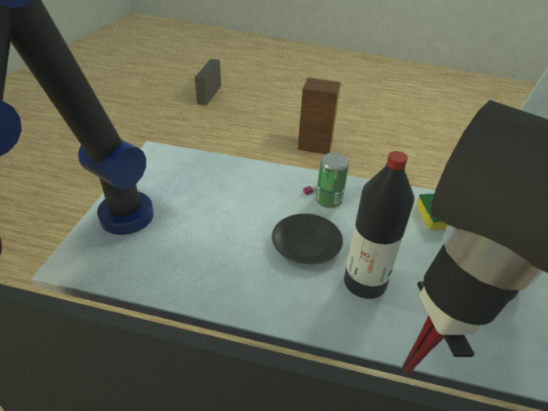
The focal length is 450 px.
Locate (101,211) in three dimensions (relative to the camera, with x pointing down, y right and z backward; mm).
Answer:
(14, -387, -1000)

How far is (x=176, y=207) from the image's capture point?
1.070m

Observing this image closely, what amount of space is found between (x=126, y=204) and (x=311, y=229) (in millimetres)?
412

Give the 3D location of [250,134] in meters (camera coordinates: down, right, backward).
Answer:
(-0.443, -0.147, -2.813)

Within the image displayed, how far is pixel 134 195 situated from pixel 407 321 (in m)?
0.620

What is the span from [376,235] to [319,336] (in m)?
0.215

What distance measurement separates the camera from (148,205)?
1.019 meters

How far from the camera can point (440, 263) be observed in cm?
39.3

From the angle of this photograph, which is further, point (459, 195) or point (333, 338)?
point (333, 338)

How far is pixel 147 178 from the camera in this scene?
114.9cm

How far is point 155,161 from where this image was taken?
1205 mm

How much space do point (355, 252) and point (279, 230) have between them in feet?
0.721

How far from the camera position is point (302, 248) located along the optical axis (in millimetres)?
978

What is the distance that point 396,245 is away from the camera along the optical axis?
0.797m

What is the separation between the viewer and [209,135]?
2.792m

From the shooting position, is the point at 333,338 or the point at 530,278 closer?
the point at 530,278

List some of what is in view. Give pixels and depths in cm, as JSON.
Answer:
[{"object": "plate", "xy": [307, 239], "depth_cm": 99.9}, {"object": "can", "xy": [332, 179], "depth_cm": 102.4}, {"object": "bottle", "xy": [379, 228], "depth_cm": 76.3}]
